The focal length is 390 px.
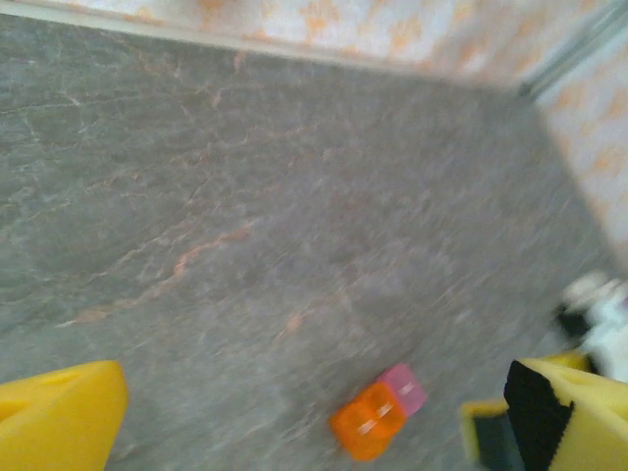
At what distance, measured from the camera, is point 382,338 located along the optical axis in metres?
0.386

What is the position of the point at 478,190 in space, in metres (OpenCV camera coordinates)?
(0.238, -0.064, 0.541)

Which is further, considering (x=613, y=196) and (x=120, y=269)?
(x=613, y=196)

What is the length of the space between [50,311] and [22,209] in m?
0.089

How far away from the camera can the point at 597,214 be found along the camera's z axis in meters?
0.672

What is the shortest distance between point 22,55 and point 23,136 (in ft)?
0.307

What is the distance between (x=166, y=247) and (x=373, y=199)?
9.44 inches

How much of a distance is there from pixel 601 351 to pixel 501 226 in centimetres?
33.0

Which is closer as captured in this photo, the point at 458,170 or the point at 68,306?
the point at 68,306

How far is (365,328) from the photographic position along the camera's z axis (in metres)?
0.384

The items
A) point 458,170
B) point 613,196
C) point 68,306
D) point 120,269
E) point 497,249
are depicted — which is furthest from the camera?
point 613,196

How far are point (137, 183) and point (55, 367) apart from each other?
16.7 centimetres

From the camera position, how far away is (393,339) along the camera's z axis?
1.281 feet

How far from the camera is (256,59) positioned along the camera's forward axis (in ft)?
1.580

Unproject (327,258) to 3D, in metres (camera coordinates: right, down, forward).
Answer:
(0.019, 0.023, 0.400)

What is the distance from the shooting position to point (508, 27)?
24.17 inches

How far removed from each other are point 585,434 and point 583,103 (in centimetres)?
81.5

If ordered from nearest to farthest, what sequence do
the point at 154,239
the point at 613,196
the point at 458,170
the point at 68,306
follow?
the point at 68,306, the point at 154,239, the point at 458,170, the point at 613,196

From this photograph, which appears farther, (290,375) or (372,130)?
(372,130)

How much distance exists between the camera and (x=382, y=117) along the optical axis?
0.527 meters

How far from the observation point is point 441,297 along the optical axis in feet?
1.432

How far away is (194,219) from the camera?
0.362 metres

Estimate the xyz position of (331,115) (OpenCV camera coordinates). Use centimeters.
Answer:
(2.8, -15.4, 49.1)
